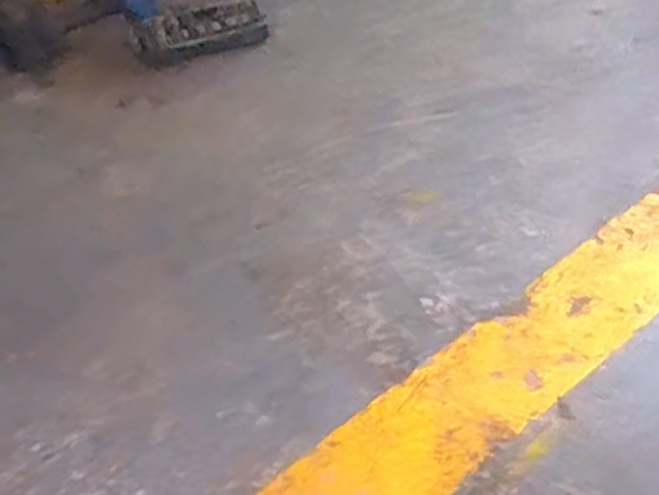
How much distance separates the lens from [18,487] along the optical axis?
788mm

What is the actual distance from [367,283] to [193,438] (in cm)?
27.8

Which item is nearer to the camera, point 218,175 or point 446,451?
point 446,451

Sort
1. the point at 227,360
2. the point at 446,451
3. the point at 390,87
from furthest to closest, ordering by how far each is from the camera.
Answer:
1. the point at 390,87
2. the point at 227,360
3. the point at 446,451

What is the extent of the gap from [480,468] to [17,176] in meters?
0.755

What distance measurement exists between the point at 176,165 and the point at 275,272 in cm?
27.7

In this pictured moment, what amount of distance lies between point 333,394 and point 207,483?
6.34 inches

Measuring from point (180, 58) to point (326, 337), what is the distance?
0.611 m

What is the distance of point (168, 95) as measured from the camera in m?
1.238

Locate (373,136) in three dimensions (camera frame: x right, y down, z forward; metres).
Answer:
(0.065, -0.157, 1.121)

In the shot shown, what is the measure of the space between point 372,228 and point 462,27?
1.591ft

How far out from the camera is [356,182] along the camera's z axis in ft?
3.476

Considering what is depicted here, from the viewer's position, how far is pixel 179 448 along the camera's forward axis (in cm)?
80.5

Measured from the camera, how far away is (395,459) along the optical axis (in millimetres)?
787

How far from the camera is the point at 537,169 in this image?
42.73 inches

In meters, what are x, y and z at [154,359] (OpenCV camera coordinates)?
(-0.197, 0.128, 0.880)

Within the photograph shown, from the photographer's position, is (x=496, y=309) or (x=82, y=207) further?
(x=82, y=207)

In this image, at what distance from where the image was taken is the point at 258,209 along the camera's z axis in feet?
3.390

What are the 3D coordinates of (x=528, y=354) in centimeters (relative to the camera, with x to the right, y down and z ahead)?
(22.8, 12.3, 86.9)

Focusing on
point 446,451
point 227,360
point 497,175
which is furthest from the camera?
point 497,175

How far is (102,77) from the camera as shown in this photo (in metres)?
1.266

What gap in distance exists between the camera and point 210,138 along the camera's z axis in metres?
1.155
